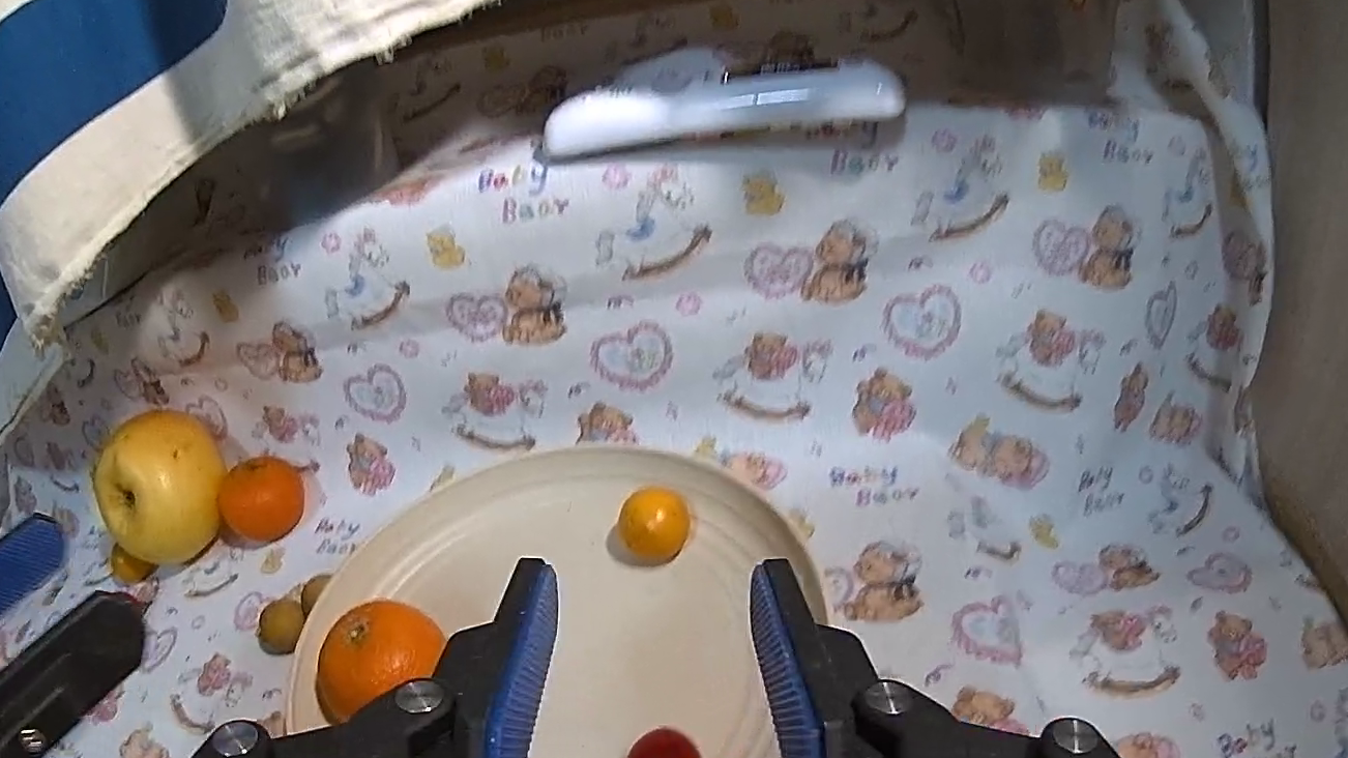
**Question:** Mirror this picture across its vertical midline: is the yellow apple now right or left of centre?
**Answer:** right

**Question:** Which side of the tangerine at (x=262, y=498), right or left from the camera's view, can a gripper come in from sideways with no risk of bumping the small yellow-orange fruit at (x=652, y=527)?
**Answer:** left

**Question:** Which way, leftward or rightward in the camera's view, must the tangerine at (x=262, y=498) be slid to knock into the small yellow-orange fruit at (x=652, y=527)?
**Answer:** rightward

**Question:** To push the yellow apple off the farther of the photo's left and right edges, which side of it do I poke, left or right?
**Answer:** left

